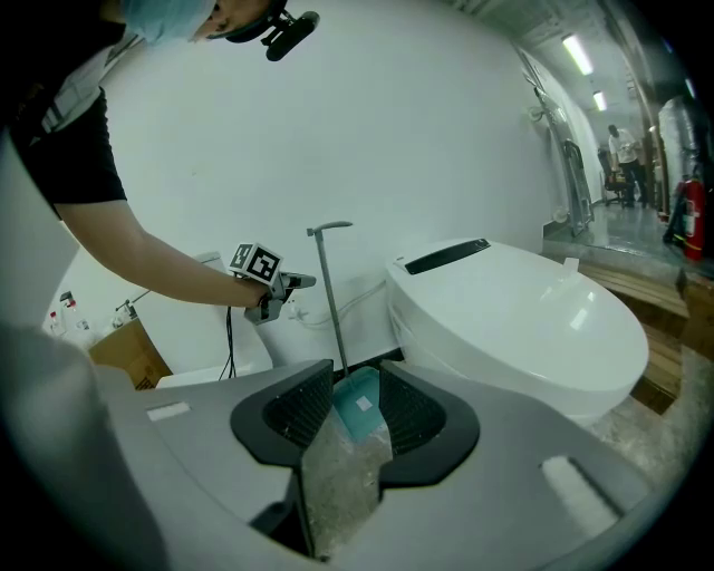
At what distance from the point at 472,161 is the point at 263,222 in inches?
35.96

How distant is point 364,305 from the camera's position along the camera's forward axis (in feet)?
2.108

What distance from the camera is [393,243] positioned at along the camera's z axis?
608mm

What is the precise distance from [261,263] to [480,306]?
39.9cm

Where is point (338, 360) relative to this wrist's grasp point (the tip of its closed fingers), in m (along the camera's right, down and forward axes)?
(-0.075, 0.305, 0.580)

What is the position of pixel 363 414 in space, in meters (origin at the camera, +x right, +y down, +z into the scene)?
(0.022, 0.526, 0.548)

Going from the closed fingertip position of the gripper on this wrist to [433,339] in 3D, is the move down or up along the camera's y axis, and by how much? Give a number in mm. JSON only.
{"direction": "down", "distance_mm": 55}

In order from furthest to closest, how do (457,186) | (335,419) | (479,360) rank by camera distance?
(457,186) > (335,419) > (479,360)

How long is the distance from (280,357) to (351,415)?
370 mm

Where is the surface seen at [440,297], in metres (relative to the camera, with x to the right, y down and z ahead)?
(0.158, 0.036, 0.303)

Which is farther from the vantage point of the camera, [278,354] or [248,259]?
[278,354]

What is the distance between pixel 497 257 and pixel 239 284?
1.966 feet

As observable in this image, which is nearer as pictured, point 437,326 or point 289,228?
point 437,326

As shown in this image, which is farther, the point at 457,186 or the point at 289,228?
the point at 457,186

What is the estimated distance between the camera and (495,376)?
0.164 m

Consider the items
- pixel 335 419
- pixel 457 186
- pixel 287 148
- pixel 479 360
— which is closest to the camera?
pixel 479 360

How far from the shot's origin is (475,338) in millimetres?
199

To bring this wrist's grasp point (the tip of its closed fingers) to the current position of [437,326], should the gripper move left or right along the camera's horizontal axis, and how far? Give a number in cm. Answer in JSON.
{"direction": "right", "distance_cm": 13.9}

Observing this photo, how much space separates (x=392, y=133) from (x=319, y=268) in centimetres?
57.2

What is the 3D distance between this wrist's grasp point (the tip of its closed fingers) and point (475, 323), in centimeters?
21.9

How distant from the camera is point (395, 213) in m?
0.582

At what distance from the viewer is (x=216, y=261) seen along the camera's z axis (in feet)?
1.264

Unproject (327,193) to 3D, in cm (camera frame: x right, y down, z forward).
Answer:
(-9.9, -28.2, 52.0)

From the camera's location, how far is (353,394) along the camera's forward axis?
2.082 ft

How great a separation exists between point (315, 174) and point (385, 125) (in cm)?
33.1

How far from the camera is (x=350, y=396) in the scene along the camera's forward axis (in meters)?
0.626

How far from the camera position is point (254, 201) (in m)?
0.475
